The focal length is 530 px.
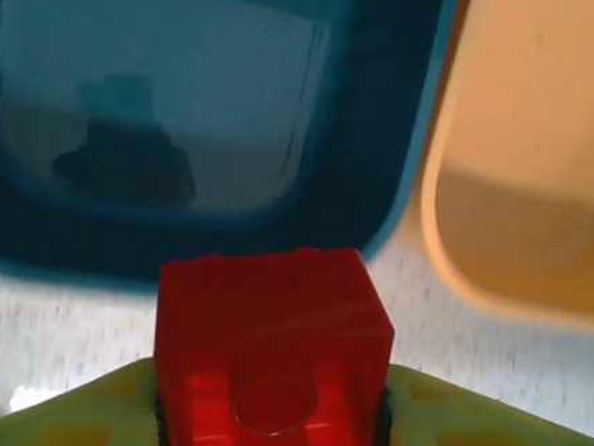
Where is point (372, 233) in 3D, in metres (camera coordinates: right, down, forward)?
(0.026, 0.004, 0.186)

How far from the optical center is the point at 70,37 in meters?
0.20

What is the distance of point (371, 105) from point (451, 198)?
0.280 feet

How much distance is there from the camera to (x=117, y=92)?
0.674 feet

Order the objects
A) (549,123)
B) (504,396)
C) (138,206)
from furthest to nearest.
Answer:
(504,396)
(549,123)
(138,206)

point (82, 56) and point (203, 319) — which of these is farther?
point (82, 56)

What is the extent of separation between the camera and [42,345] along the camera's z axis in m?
0.22

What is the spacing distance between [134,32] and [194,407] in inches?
6.74

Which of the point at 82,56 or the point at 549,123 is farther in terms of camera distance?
the point at 549,123

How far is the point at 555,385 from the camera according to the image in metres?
0.32

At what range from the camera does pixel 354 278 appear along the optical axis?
0.276ft

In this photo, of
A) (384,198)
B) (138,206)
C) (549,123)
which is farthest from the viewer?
(549,123)

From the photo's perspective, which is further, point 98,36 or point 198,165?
point 198,165

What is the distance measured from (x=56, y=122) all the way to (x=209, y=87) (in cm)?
6.2

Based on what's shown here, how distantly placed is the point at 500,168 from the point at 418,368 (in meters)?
0.11

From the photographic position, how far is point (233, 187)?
0.748 feet

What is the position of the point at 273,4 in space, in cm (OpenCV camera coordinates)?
(-1.0, -9.1, 21.7)

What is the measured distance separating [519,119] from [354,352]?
230mm

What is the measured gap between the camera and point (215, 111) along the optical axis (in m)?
0.22

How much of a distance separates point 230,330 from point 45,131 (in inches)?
6.36

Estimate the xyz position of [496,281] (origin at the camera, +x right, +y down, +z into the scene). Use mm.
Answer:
(88, 26, 242)

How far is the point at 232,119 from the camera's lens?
8.75 inches

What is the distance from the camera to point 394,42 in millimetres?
195
